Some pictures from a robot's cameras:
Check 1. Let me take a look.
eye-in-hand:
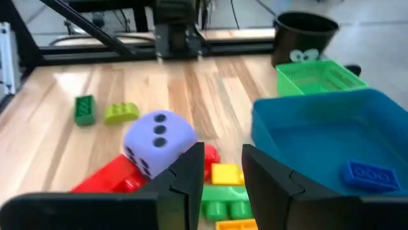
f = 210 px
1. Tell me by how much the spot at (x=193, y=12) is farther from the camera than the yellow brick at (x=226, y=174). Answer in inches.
8.1 inches
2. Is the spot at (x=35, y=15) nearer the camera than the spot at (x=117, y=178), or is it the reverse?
The spot at (x=117, y=178)
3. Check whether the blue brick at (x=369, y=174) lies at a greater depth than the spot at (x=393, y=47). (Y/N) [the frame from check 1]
N
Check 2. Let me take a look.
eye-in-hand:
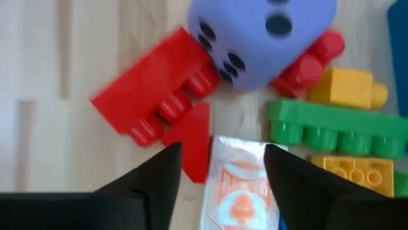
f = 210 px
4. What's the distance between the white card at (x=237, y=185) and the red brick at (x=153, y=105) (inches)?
3.8 inches
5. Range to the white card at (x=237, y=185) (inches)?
6.9 inches
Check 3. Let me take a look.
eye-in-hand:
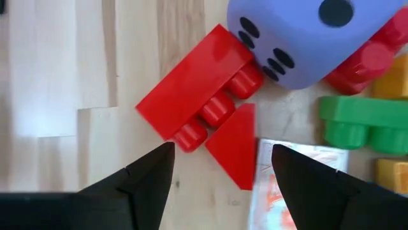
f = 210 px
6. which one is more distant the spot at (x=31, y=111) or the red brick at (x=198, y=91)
The spot at (x=31, y=111)
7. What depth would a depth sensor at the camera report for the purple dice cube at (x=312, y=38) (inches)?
4.2 inches
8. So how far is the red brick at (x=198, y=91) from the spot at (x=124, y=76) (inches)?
3.4 inches
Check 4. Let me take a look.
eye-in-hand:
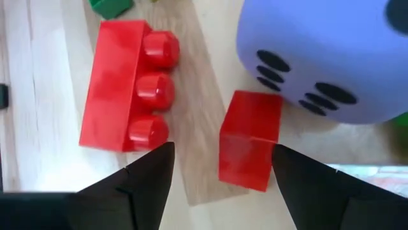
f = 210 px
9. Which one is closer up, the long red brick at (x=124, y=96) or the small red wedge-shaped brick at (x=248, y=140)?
The small red wedge-shaped brick
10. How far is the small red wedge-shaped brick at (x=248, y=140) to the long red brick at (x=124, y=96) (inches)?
3.5 inches
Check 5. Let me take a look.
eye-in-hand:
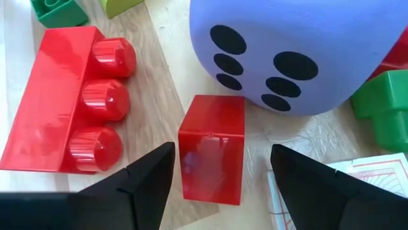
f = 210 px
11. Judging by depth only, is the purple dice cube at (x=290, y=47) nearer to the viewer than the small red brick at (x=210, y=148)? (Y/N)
Y
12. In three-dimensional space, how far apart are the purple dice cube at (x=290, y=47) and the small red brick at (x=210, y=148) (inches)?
2.1 inches
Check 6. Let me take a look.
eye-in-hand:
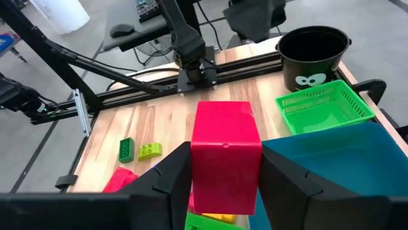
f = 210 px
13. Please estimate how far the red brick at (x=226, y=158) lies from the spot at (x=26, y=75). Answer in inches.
167.6 inches
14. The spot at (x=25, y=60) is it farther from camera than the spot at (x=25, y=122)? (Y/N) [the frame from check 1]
Y
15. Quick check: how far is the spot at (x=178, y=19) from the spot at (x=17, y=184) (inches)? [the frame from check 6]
84.5 inches
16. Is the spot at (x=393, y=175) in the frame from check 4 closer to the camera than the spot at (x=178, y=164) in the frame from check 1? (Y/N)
N
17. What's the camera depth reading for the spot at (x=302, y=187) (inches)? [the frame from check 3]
3.1 inches
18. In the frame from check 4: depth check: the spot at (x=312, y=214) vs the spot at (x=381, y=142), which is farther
The spot at (x=381, y=142)
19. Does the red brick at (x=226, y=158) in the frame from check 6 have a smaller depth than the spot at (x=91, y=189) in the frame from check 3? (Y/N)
N
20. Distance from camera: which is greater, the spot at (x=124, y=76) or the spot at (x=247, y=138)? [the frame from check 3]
The spot at (x=124, y=76)
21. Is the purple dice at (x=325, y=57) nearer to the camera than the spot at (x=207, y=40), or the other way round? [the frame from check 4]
The purple dice at (x=325, y=57)
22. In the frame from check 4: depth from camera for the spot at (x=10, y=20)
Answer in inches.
9.0 inches
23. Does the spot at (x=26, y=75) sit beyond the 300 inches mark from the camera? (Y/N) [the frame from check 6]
N
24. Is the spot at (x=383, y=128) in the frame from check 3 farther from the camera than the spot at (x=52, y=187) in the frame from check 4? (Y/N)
N
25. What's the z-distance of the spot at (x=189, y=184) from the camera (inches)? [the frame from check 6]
3.6 inches
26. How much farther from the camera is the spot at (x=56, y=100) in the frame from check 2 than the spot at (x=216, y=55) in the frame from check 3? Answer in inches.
1.0 inches
